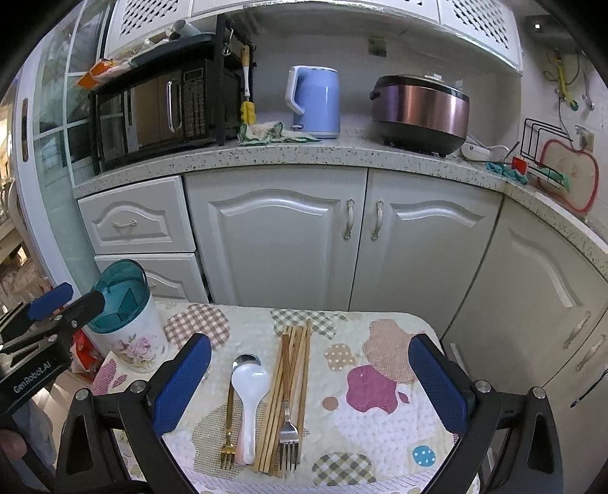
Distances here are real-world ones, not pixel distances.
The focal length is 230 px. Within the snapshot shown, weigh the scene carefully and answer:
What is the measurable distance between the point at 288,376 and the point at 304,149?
0.42 meters

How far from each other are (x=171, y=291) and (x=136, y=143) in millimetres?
494

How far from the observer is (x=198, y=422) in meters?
0.23

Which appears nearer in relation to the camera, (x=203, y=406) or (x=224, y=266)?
(x=203, y=406)

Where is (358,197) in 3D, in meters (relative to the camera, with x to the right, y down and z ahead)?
(0.122, -0.168, 0.526)

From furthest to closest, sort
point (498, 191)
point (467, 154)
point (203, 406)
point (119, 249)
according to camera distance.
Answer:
point (467, 154) → point (119, 249) → point (498, 191) → point (203, 406)

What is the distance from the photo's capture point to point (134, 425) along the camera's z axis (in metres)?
0.04

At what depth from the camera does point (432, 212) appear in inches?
21.34

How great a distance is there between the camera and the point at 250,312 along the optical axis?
0.41 m

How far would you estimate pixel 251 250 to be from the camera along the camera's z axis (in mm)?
615

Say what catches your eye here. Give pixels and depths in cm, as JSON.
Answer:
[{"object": "gold fork", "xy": [229, 426], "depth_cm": 23.5}, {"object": "rice cooker", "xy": [422, 110], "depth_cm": 44.9}, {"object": "silver fork", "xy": [289, 433], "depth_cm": 23.2}, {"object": "metal spoon", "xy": [245, 359], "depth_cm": 31.0}, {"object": "patchwork cloth", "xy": [380, 365], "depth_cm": 31.9}, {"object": "blue kettle", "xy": [315, 103], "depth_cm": 57.4}]

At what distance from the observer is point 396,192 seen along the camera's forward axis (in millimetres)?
516

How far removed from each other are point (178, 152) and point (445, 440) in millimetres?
824

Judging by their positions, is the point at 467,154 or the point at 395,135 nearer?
the point at 395,135

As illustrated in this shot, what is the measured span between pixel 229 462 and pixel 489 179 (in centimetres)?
78.5

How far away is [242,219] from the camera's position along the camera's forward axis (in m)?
0.56

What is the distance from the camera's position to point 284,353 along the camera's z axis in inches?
13.18

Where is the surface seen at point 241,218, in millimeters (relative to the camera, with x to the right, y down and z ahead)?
(-162, -127, 559)
